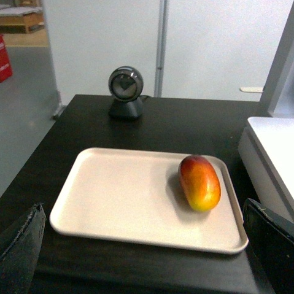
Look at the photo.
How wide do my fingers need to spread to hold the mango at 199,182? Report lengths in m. It measures about 0.061 meters.
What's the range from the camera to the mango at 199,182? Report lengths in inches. 15.2 inches or so.
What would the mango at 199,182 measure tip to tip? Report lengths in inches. 4.0 inches, roughly.
